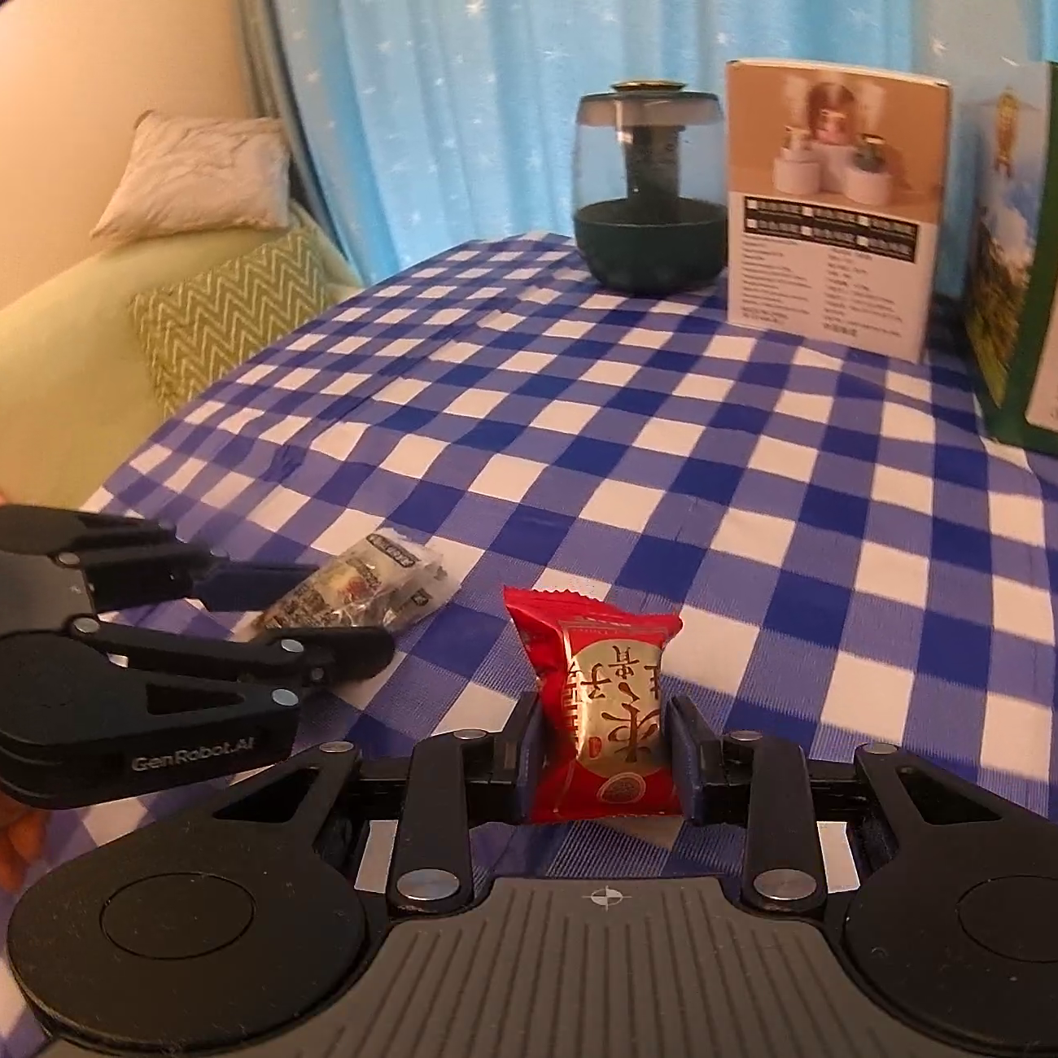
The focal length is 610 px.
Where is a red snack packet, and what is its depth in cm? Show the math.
Position in the image: (596, 655)
Endpoints: (592, 599), (605, 815)
Size in pixels = sqrt((605 - 592)**2 + (815 - 599)**2) = 216 px
True size ~ 5.0 cm
Distance = focal length * true size / size in pixels = 610 * 5.0 / 216 = 14.1 cm
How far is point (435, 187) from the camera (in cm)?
93.0
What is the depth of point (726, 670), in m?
0.192
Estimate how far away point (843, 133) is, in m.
0.263
